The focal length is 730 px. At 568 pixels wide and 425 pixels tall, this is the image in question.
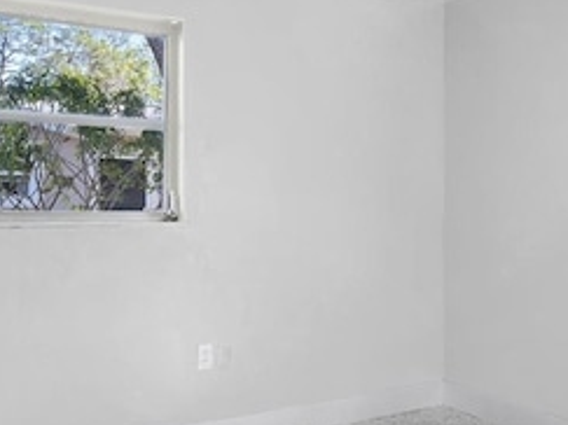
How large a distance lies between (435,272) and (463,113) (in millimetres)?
964

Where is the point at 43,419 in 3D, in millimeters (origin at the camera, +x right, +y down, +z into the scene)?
(-1040, 893, 3235)

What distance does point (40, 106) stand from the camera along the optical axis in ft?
10.9

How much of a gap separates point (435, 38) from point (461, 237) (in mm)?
1213

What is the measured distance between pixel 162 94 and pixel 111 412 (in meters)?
1.52

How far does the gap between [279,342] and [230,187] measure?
33.9 inches

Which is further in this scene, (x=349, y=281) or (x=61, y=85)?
(x=349, y=281)

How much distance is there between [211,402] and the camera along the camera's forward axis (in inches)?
144

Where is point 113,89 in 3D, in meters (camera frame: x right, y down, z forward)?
(-0.81, -0.59, 3.48)

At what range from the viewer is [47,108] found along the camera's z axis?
131 inches

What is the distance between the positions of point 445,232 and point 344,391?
1.12m

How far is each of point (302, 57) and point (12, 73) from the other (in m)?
1.48

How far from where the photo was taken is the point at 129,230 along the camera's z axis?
344 centimetres

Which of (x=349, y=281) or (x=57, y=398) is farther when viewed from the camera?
(x=349, y=281)

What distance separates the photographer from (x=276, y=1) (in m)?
3.82

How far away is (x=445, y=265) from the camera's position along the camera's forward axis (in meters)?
4.37

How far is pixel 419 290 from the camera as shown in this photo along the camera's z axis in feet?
14.2

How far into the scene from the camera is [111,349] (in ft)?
11.1

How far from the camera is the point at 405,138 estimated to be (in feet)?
14.0

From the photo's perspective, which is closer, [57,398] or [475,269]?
[57,398]

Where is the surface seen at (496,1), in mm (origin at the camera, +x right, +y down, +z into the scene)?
(1191, -1185, 3984)
